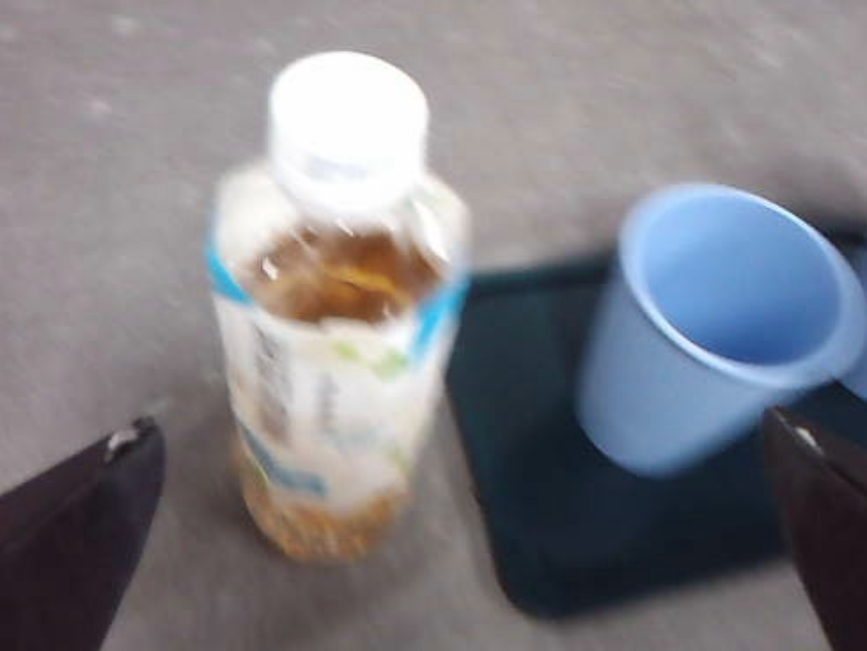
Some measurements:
Q1. Pick the bottle as your reference: is the blue cup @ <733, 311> to the left or to the right in the frame?
A1. right

Q2. If a person carried the blue cup to the white cap @ <348, 112>, would they be moving it farther from the camera or closer to the camera?
A2. closer

Q3. To reach the white cap @ <348, 112>, which way would the blue cup need to slide across the image, right or left?
A3. left

Q4. The blue cup stays put while the bottle is moved to it. Is that move closer to the camera or farther from the camera?
A4. farther

Q5. Does the white cap @ <348, 112> measure narrower than 7.4 cm? (yes/no)
A5. yes

Q6. To get the bottle onto the white cap @ <348, 112>, is the required image direction down or up?
A6. up

